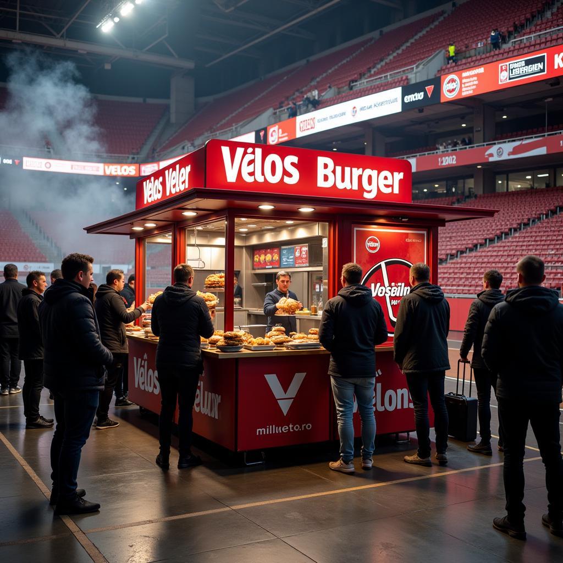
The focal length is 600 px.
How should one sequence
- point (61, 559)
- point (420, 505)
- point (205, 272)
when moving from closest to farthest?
point (61, 559) < point (420, 505) < point (205, 272)

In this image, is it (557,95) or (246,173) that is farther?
(557,95)

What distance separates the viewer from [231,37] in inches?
1259

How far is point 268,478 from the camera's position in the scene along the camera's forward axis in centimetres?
488

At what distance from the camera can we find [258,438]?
5.25 metres

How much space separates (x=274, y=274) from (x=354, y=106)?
14396 millimetres

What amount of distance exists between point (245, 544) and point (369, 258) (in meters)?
3.34

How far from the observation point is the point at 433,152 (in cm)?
2183

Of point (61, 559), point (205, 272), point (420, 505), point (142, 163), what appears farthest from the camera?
point (142, 163)

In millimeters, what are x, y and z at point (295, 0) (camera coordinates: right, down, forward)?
(621, -12441, 26609)

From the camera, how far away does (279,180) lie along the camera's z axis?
5.91 m

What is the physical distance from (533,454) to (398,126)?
20478 mm

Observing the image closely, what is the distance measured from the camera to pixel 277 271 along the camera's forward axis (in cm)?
875

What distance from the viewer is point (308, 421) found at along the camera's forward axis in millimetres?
5504

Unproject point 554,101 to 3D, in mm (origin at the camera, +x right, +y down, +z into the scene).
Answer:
(9250, -6102, 20344)

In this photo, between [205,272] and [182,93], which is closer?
[205,272]

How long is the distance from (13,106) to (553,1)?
1014 inches

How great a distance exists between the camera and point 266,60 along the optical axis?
34.9 m

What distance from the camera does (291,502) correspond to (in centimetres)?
429

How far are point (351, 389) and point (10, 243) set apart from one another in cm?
2728

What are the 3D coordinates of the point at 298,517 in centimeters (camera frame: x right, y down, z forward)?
(12, 157, 400)

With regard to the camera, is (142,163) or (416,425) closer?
(416,425)

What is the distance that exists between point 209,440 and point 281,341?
1309 mm
